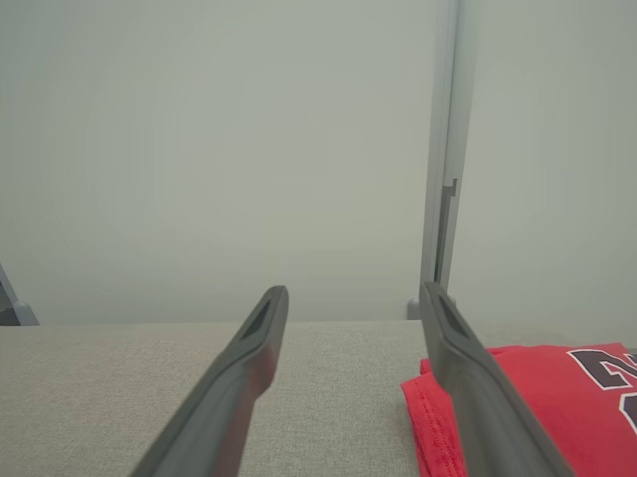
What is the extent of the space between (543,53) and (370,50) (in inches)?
11.47

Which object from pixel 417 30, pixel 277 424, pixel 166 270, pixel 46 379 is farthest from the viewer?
pixel 166 270

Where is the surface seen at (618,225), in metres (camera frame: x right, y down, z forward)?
(0.609, -0.029, 0.604)

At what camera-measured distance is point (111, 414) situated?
0.986 ft

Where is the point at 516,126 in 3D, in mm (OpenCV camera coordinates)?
(358, -203, 573)

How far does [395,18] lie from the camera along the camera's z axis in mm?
547

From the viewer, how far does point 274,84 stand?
60.4 cm

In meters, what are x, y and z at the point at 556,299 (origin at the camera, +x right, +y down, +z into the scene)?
(0.537, 0.136, 0.678)

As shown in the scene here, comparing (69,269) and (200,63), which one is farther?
(69,269)

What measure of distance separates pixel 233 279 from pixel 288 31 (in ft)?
1.613

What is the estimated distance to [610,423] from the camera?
0.614 feet

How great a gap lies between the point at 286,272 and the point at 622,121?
0.706m

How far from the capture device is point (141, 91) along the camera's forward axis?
0.632 m

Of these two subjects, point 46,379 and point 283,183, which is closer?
point 46,379

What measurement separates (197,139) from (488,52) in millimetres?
537

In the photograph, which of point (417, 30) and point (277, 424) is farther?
point (417, 30)

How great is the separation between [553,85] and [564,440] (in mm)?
589

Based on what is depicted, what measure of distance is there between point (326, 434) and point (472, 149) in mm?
548

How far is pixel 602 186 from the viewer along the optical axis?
22.99 inches

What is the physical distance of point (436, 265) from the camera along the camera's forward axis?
688mm

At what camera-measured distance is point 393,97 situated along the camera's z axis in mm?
586

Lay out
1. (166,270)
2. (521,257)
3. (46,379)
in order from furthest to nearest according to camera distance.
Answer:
1. (166,270)
2. (521,257)
3. (46,379)

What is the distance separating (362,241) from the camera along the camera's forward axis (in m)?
0.682
